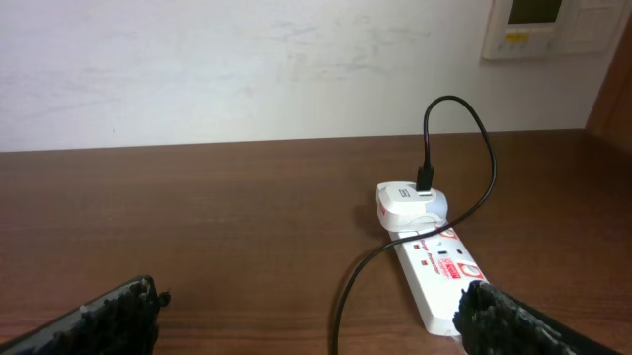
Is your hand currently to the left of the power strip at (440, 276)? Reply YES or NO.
YES

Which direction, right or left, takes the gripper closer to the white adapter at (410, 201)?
right

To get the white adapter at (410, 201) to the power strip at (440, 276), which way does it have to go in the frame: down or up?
down

